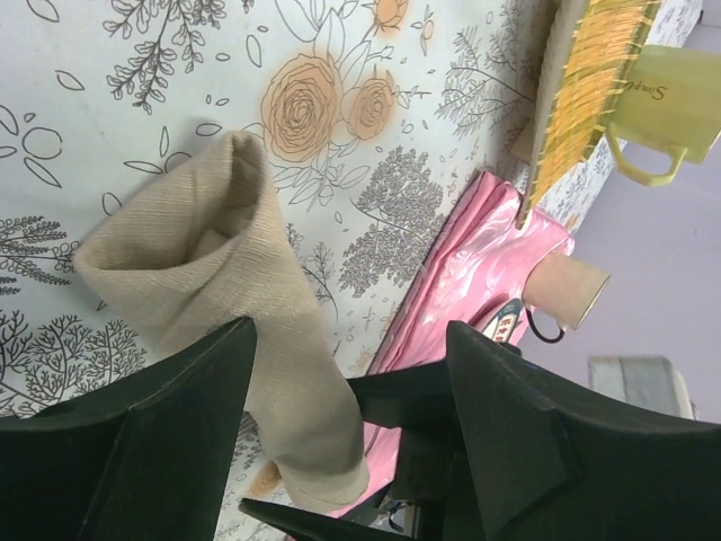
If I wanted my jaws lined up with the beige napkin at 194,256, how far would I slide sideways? 5.1 cm to the left
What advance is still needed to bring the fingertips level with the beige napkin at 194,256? Around 1.6 cm
